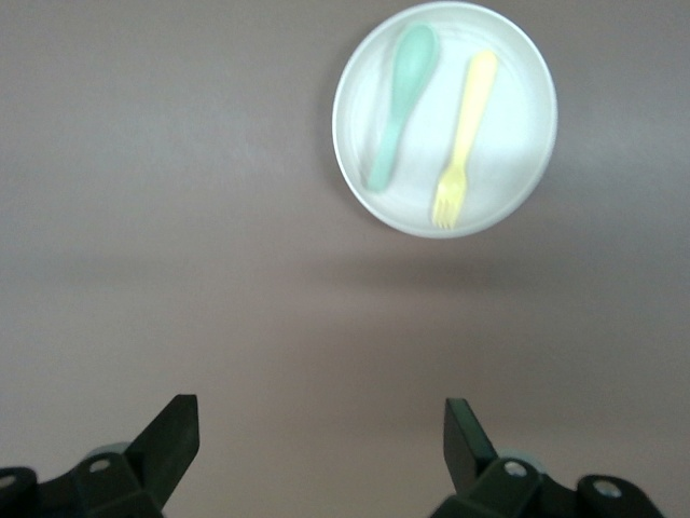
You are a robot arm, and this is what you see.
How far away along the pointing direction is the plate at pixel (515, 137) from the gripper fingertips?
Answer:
around 242 mm
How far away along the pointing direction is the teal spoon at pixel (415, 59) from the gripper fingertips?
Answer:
around 223 mm
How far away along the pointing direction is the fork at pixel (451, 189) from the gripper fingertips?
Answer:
around 245 mm
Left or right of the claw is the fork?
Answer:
right
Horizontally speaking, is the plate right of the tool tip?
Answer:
yes
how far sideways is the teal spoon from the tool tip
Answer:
right by 69 mm
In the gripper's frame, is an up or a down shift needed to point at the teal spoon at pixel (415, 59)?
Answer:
up
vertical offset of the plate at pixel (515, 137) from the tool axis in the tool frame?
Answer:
up by 160 mm
